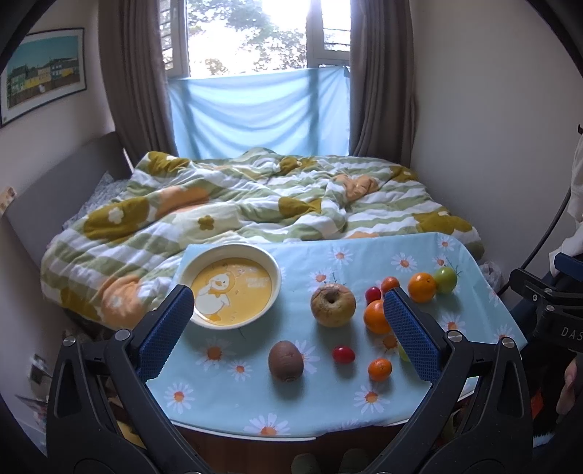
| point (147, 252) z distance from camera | 71.8 cm. |
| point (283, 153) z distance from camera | 161.4 cm. |
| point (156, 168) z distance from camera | 100.8 cm. |
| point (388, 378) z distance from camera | 25.4 cm. |
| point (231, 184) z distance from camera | 104.1 cm. |
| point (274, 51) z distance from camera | 121.2 cm. |
